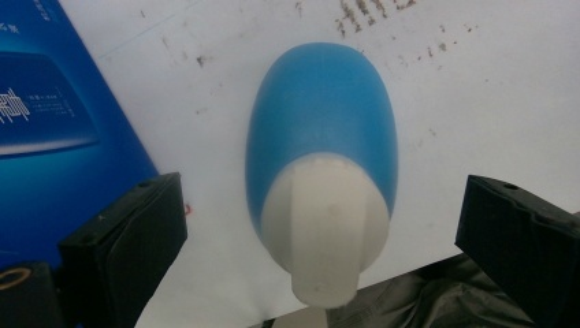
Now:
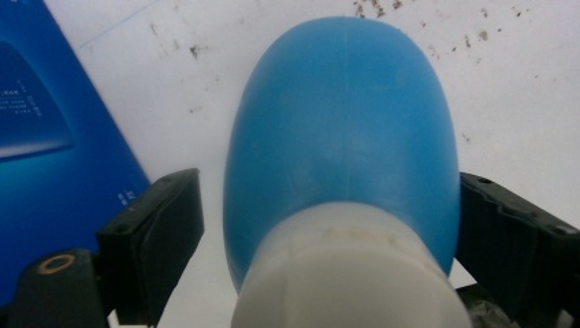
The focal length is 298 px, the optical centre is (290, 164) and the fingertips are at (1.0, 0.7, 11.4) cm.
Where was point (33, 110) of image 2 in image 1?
[68, 111]
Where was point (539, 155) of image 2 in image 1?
[493, 146]
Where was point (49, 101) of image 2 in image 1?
[79, 104]
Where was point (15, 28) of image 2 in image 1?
[50, 42]
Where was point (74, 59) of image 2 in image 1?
[95, 68]
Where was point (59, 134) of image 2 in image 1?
[88, 132]
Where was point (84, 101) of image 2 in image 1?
[104, 105]
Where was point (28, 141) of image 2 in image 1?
[65, 137]
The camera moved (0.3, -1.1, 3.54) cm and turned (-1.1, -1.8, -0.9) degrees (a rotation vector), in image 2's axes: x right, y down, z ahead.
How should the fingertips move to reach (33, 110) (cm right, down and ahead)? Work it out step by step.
In image 1: (68, 111)
Lens distortion: small
Corrected for the turn = (68, 111) rotated by (1.1, 1.8, 0.9) degrees = (82, 103)
Parallax in x = 82 − 33 = 49 px
Pixels from centre = 82 − 290 = -208 px
Depth = (focal length × move right − pixels from centre × move ahead) ÷ parallax = (298 × 0.3 − (-208) × 3.54) ÷ 49 = (89.4 − (-736.32)) ÷ 49 = 825.72 ÷ 49 = 16.9 cm
Right of the camera = (x − centre x) × depth ÷ focal length = (33 − 290) × 16.9 ÷ 298 = -14.6 cm
Down from the camera = (y − centre y) × depth ÷ focal length = (110 − 164) × 16.9 ÷ 298 = -3.1 cm
From the fingertips = (right, down, depth) − fingertips = (-14.6, -3.1, 16.9) − (1.0, 0.7, 11.4) = (-15.6, -3.8, 5.5) cm
Would the fingertips close on that exact spot? no
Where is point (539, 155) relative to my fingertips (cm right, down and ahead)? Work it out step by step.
In image 1: (493, 146)
Lens distortion: small
Corrected for the turn = (493, 146) rotated by (1.1, 1.8, 0.9) degrees = (508, 143)
Parallax in x = 508 − 539 = -31 px
Pixels from centre = 508 − 290 = 218 px
Depth = (focal length × move right − pixels from centre × move ahead) ÷ parallax = (298 × 0.3 − 218 × 3.54) ÷ (-31) = (89.4 − 771.72) ÷ (-31) = -682.32 ÷ (-31) = 22.0 cm
Right of the camera ≈ 18.6 cm
Down from the camera ≈ -0.7 cm
From the fingertips = (right, down, depth) − fingertips = (18.6, -0.7, 22.0) − (1.0, 0.7, 11.4) = (17.6, -1.4, 10.6) cm
Would the fingertips close on that exact spot? no
